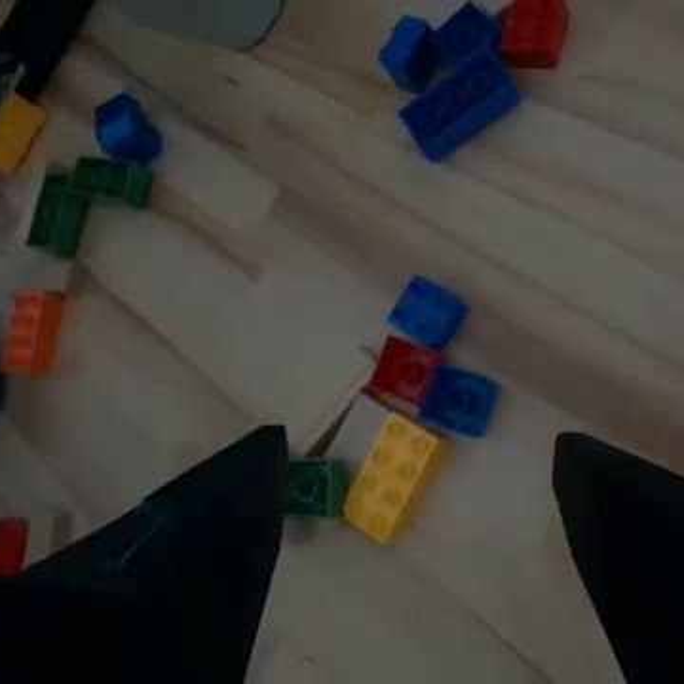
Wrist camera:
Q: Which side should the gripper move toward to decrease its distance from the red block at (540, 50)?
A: right
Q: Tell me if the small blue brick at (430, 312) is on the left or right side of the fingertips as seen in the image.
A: right
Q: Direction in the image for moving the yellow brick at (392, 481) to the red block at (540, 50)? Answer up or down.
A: up
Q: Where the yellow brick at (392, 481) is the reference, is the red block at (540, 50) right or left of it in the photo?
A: right
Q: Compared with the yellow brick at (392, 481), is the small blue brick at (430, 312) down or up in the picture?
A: up
